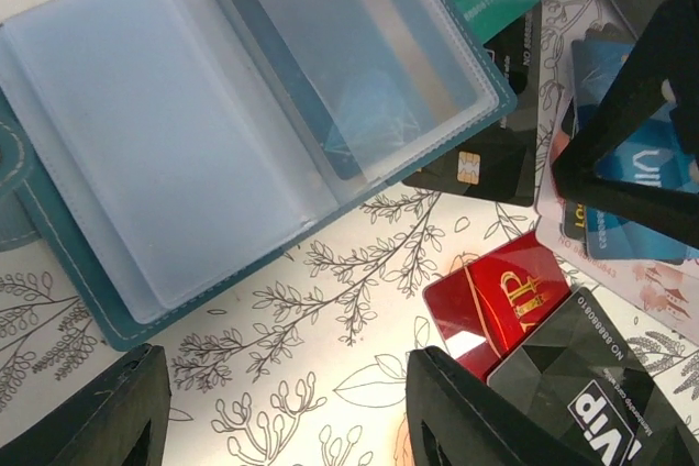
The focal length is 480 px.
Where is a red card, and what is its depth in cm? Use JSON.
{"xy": [503, 292], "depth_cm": 16.8}
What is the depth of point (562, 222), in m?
0.18
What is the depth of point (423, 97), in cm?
15.4
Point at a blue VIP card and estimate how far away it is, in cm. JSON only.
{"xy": [650, 163], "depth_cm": 17.1}
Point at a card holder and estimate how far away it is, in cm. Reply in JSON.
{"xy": [206, 100], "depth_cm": 14.4}
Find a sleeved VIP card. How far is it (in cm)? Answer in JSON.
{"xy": [484, 172], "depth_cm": 17.3}
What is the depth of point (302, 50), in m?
0.15
